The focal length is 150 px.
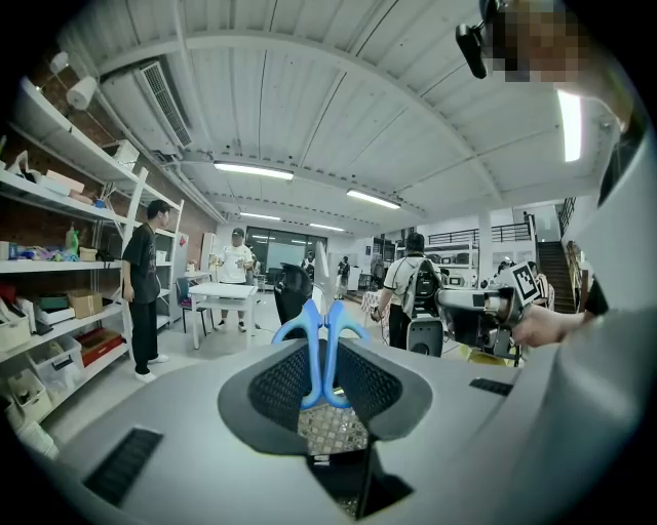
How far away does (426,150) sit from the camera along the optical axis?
5.333ft

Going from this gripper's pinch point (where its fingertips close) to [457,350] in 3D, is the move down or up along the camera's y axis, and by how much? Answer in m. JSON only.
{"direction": "down", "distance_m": 1.359}

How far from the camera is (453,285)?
256.3 centimetres

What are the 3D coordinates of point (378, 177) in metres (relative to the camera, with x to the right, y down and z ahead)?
(0.974, -1.564, 2.549)

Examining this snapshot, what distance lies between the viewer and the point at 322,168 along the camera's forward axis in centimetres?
246.9

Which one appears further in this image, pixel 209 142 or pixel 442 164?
pixel 442 164

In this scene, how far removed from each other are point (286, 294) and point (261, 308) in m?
3.131

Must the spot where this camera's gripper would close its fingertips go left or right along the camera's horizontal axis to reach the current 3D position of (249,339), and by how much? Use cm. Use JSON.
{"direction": "left", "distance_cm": 94.7}

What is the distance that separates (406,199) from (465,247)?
1646mm

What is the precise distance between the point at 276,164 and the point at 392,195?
2434 mm

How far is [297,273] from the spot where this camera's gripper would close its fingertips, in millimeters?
754

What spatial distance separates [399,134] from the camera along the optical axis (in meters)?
1.491

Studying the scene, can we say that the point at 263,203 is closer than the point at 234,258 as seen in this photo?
No

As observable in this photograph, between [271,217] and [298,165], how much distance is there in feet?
7.728

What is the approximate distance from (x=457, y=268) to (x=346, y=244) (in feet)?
10.373

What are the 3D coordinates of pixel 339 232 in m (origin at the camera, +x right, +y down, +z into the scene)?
(0.450, -0.981, 4.861)

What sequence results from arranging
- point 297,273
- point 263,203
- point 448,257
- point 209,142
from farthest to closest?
1. point 263,203
2. point 448,257
3. point 209,142
4. point 297,273

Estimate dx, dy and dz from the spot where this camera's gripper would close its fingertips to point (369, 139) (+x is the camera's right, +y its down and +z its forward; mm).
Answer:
(572, -1683, 1580)

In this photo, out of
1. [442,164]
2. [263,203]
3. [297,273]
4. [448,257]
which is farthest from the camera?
[263,203]

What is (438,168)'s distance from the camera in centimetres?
192.1

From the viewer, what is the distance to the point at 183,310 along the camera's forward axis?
1.689m

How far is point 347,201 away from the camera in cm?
372.1

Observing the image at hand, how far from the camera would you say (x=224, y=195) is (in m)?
3.606

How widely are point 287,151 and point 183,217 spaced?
2796 millimetres

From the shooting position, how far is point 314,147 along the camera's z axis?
193.8cm

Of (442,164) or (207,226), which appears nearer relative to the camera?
(442,164)

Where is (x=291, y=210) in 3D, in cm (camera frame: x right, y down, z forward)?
(-98.8, -151.9, 430.8)
